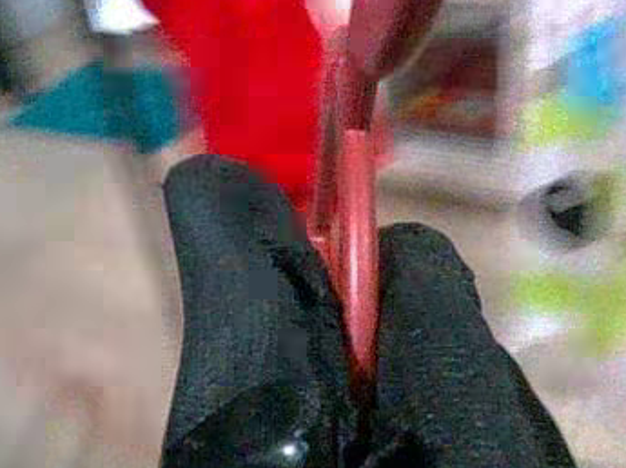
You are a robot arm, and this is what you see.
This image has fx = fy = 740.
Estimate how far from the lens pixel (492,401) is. 6.5 centimetres
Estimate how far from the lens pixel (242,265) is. 7.2 centimetres
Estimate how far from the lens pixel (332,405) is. 6.3 centimetres
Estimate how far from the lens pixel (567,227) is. 64.8 centimetres
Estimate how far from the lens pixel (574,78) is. 56.1 centimetres
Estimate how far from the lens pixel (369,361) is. 7.2 centimetres
